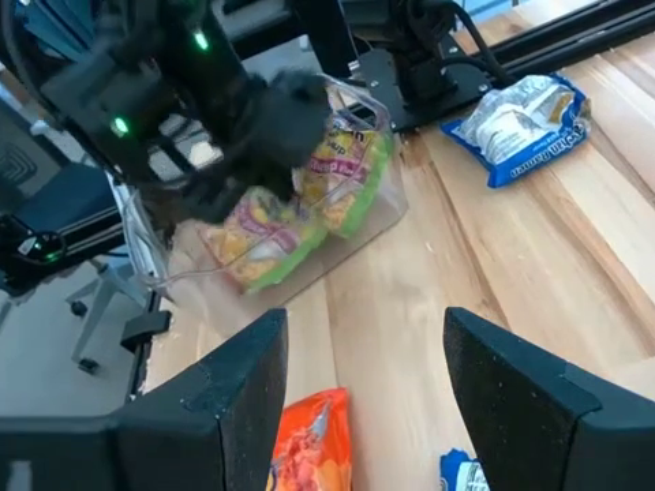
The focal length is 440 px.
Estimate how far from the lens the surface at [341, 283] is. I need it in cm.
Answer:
41.4 cm.
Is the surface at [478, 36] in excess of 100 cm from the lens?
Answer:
Nope.
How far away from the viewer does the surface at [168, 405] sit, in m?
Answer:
0.059 m.
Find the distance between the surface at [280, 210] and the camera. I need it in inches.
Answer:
15.7 in.
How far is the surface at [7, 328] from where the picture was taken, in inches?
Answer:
84.8 in.
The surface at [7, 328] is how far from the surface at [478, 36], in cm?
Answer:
250.7 cm.
